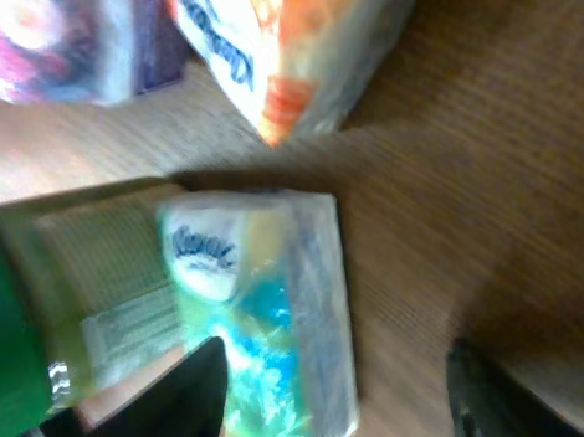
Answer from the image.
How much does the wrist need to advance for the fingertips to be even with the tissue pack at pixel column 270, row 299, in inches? 0.4
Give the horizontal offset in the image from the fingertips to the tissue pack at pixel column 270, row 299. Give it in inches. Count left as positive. 0.6
